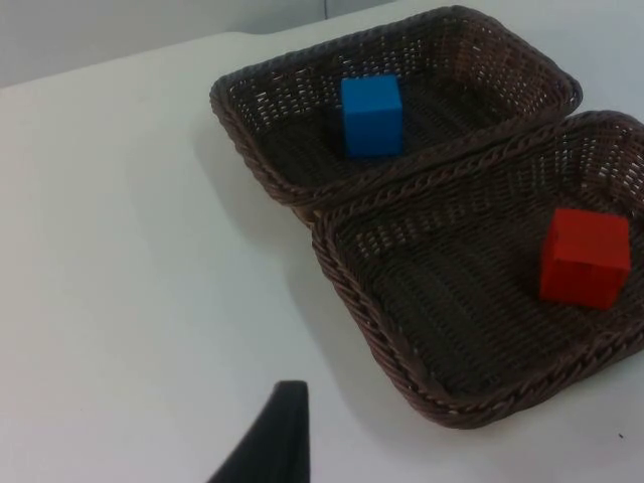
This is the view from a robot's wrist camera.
To grasp the blue cube @ (372, 106), the gripper must open about 5.0 centimeters.
Taking its longest dimension, the blue cube @ (372, 106) measures about 7.1 centimeters.
